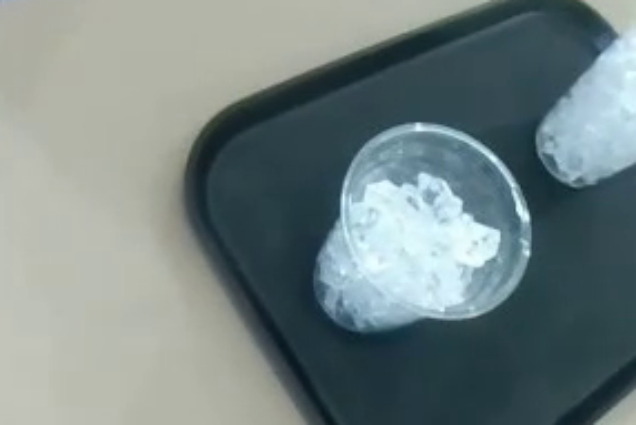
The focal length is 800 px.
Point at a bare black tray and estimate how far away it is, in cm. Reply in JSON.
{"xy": [441, 414], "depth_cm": 45.7}
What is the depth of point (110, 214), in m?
0.407
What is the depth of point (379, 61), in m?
0.487
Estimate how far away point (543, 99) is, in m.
0.542
